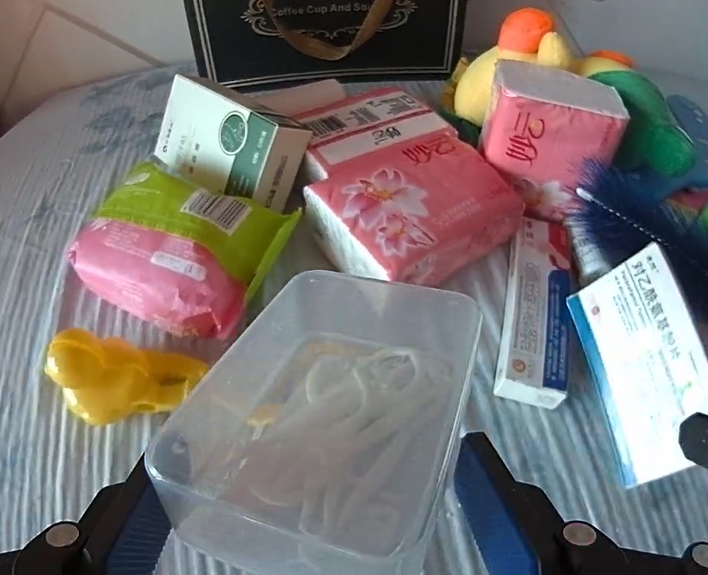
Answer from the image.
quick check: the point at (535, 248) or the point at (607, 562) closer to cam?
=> point at (607, 562)
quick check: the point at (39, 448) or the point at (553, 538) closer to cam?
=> point at (553, 538)
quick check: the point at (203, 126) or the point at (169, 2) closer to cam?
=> point at (203, 126)
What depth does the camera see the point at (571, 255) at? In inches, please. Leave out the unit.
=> 12.3
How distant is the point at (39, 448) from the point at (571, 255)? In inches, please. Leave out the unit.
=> 14.9
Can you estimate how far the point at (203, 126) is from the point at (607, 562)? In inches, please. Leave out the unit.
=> 13.8
